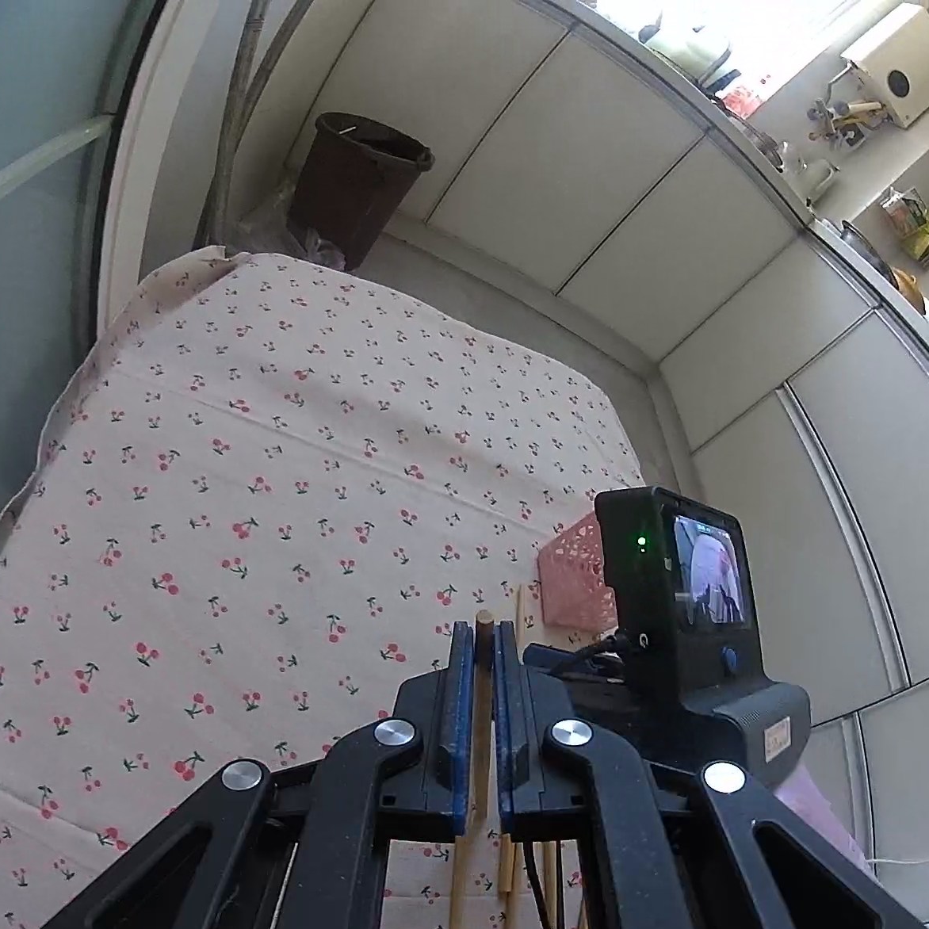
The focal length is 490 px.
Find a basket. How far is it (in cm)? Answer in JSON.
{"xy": [576, 595], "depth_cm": 36.3}
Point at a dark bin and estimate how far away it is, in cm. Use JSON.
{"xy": [361, 170], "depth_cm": 69.8}
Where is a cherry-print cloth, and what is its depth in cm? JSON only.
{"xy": [290, 470], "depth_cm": 33.3}
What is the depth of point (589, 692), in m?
0.166
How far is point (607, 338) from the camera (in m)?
1.346
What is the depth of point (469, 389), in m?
0.482
